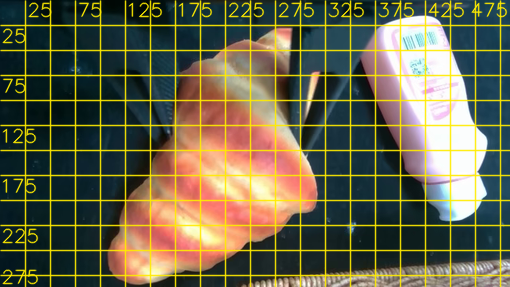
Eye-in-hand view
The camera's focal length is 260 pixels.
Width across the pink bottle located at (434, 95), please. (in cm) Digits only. 4.5
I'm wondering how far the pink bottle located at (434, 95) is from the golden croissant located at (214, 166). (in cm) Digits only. 12.3
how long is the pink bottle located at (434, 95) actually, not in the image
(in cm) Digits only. 11.3
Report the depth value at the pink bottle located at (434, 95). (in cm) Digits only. 13.7
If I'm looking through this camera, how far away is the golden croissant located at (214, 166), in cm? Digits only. 9.8
